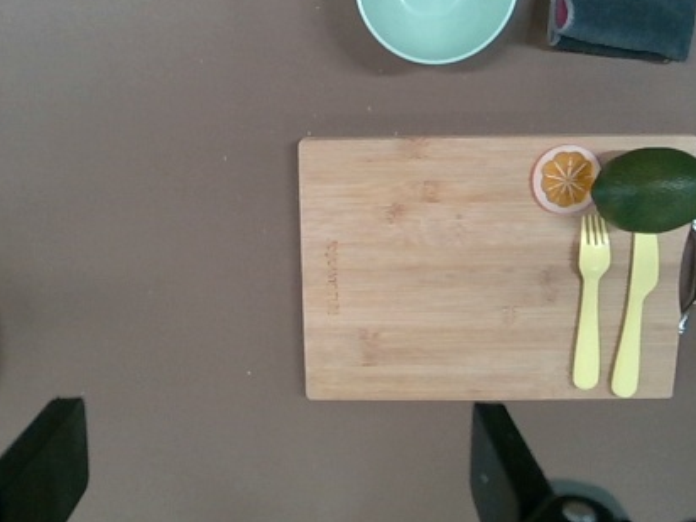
<question>how far is the hand from the wooden cutting board located at (x=443, y=279) at the finger tips
Give it in centimeters. Round it.</question>
<answer>Around 42 cm to the wooden cutting board located at (x=443, y=279).</answer>
